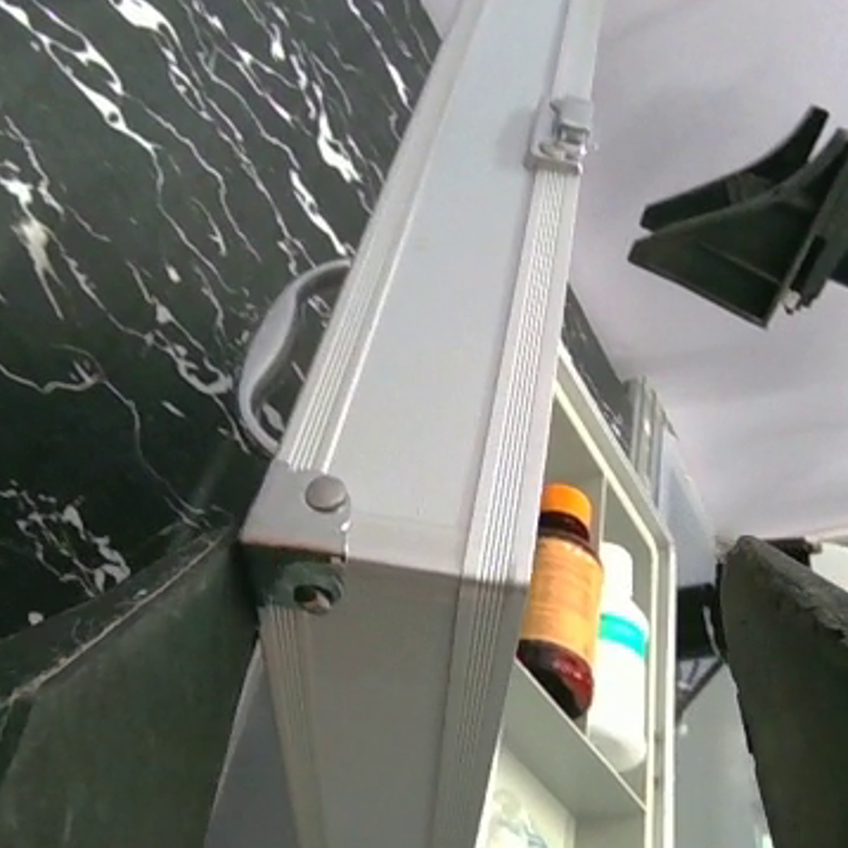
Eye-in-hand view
**Question:** What lateral offset separates the white bottle from the gripper's fingertips? Tell me briefly.
**Answer:** Roughly 5.3 centimetres right.

**Question:** What lateral offset separates the orange cap from the gripper's fingertips? Tell me briefly.
**Answer:** Roughly 3.0 centimetres right.

